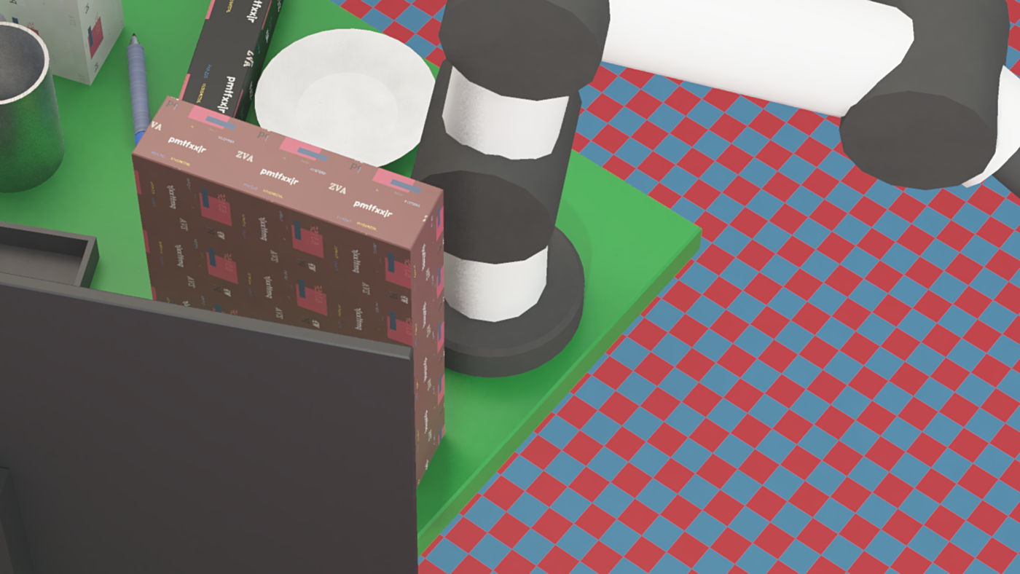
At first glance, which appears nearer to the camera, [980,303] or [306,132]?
[306,132]

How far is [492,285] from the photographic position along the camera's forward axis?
6.923 ft

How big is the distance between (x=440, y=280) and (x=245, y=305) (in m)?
0.137

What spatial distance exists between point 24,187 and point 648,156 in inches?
49.50

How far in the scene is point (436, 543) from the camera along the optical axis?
3.090 meters

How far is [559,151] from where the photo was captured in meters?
2.021

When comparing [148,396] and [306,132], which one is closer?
[148,396]

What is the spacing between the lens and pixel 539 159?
6.566 feet

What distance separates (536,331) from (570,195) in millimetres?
156

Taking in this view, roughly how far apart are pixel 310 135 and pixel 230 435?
617 millimetres

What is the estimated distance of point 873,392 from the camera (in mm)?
3207

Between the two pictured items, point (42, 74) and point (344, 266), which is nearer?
point (344, 266)

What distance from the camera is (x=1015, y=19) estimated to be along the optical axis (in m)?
3.514

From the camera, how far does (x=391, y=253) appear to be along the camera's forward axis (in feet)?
6.154

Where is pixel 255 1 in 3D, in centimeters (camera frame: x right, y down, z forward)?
(-19.9, -22.3, 230.9)

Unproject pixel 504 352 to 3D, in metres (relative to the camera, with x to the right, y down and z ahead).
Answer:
(-0.004, 0.047, 2.134)

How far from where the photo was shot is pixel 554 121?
1975 millimetres
